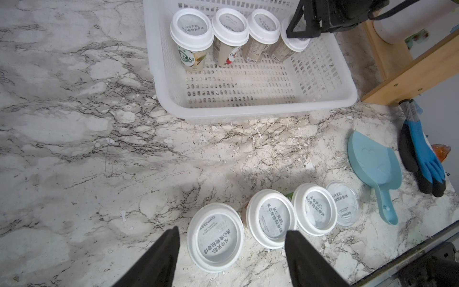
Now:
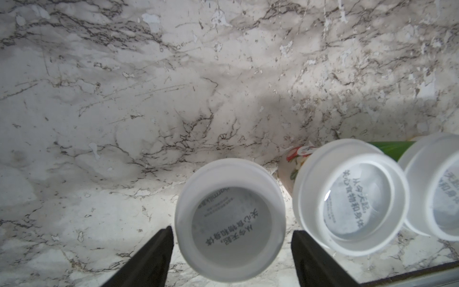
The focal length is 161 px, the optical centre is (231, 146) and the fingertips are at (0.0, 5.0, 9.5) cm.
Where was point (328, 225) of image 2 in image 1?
[265, 233]
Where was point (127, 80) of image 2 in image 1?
[152, 170]
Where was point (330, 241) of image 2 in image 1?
[267, 239]
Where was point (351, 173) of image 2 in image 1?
[271, 205]
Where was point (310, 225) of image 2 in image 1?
[256, 234]
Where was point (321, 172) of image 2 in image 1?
[254, 204]
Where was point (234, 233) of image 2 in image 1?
[219, 245]
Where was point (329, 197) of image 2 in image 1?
[263, 218]
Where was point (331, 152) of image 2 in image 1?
[258, 195]
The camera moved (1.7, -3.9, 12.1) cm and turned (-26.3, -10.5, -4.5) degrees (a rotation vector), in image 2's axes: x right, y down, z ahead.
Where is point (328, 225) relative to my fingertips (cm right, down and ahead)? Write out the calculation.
Same point in image 1: (265, 233)
Lens distortion: small
Corrected for the turn = (265, 233) rotated by (26.3, 10.5, 4.5) degrees = (287, 157)
Disparity in y = 157 - 225 = -68 px
Pixels from centre = 157 - 146 = 11 px
Depth = (focal length * move down - pixels from centre * move ahead) / disparity = (161 * (-3.9) - 11 * 12.1) / (-68) = (-627.9 - 133.1) / (-68) = -761 / (-68) = 11.2 cm
Right of the camera: about 6.8 cm
Down from the camera: about 5.2 cm
From the fingertips = (right, down, depth) - fingertips = (6.8, 5.2, 11.2) - (0.0, 5.0, 9.5) = (6.8, 0.2, 1.7) cm
Between the fingers? no
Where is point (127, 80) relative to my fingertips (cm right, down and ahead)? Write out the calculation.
Same point in image 1: (152, 170)
Lens distortion: small
Corrected for the turn = (152, 170) rotated by (26.3, 10.5, 4.5) degrees = (185, 90)
Disparity in x = 185 - 127 = 58 px
Pixels from centre = 185 - 231 = -46 px
Depth = (focal length * move right - pixels from centre * move ahead) / disparity = (161 * 1.7 - (-46) * 12.1) / 58 = (273.7 - (-556.6)) / 58 = 830.3 / 58 = 14.3 cm
Right of the camera: about -9.3 cm
Down from the camera: about -5.5 cm
From the fingertips = (right, down, depth) - fingertips = (-9.3, -5.5, 14.3) - (0.0, 5.0, 9.5) = (-9.3, -10.5, 4.8) cm
Between the fingers? no
